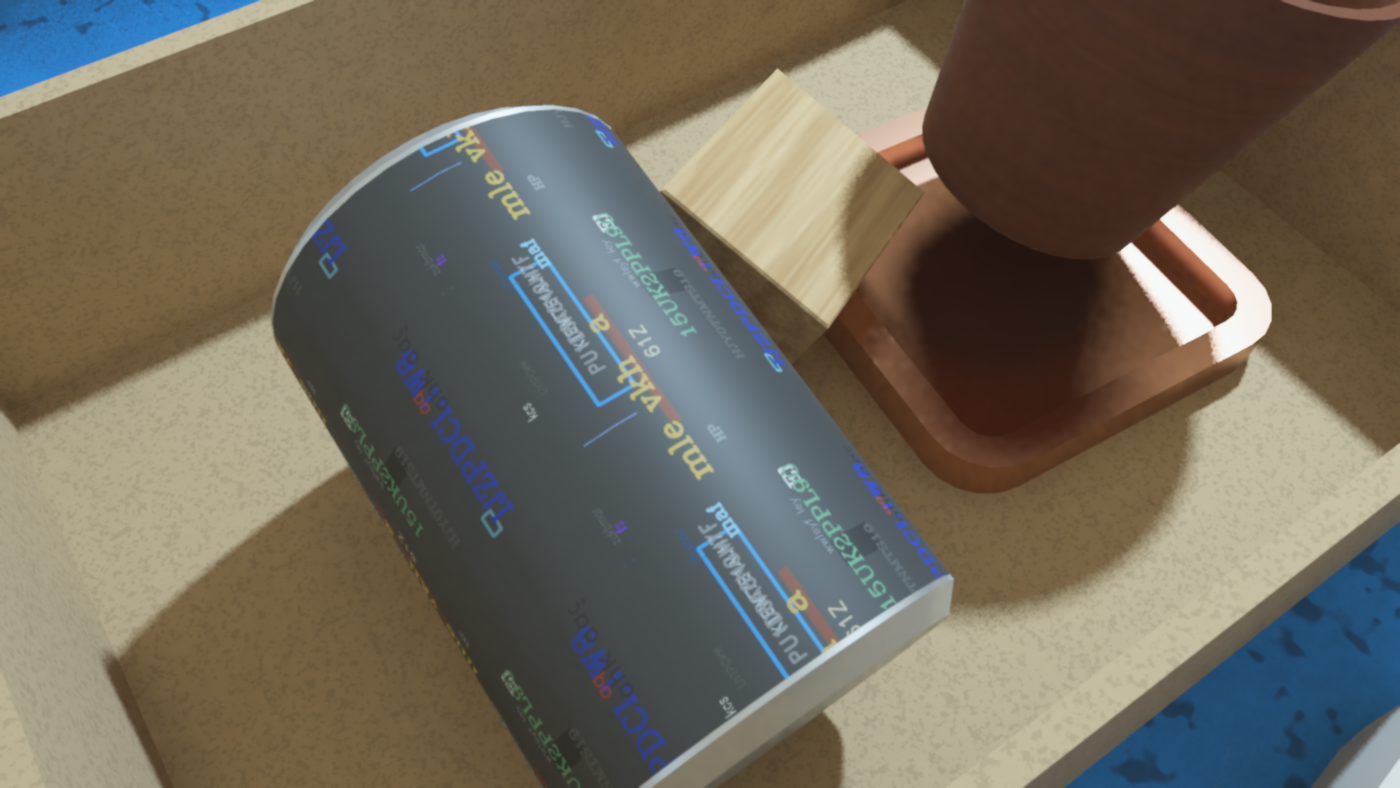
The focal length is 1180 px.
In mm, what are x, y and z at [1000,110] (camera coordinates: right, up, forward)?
(62, 58, 243)

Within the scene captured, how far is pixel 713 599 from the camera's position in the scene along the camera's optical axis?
0.535 feet

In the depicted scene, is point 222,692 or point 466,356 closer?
point 466,356

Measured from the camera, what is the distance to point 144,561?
24.6 centimetres

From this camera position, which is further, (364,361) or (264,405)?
(264,405)

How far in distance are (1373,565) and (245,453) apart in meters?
0.247

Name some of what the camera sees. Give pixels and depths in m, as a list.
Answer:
- can [595, 455]: 0.171 m

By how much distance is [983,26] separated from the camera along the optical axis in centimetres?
24.1

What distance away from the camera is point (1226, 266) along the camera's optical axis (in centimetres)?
28.2

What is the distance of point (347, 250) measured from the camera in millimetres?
187

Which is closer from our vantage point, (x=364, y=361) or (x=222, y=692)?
(x=364, y=361)

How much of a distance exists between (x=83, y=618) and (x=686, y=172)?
0.145 m

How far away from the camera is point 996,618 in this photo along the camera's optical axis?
9.56 inches

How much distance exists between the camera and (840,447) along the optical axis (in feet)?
0.617

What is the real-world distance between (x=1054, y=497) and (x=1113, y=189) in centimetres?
6.7

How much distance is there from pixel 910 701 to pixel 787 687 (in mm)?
82

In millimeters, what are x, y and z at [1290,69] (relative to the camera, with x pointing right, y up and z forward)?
(107, 59, 213)

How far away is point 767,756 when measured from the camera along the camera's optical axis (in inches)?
8.90
